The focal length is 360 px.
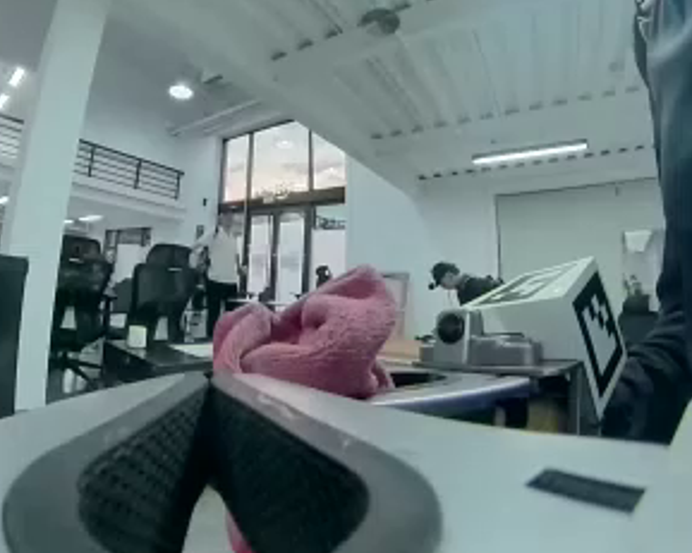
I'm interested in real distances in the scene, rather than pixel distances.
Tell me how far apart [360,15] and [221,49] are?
96.9cm

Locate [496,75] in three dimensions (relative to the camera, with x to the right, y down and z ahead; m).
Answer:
(1.383, -1.596, 2.897)

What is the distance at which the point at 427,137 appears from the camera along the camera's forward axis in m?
4.07

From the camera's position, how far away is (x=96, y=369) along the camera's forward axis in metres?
2.49

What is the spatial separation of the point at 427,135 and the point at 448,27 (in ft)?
6.75

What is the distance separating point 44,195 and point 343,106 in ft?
9.81

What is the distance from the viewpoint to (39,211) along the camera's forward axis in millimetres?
1066

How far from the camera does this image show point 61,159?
1.12 meters

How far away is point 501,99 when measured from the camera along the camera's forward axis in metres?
3.32

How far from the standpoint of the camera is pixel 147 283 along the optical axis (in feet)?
7.17

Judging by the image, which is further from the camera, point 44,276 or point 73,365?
point 73,365

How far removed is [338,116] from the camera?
3.47m

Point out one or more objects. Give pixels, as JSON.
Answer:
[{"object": "cloth", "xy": [307, 331]}]

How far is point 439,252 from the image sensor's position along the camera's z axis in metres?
5.93

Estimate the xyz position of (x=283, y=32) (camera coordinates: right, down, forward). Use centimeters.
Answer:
(-33.3, -171.8, 220.1)

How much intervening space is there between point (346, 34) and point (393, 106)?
4.352 ft

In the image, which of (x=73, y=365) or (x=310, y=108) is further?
(x=310, y=108)
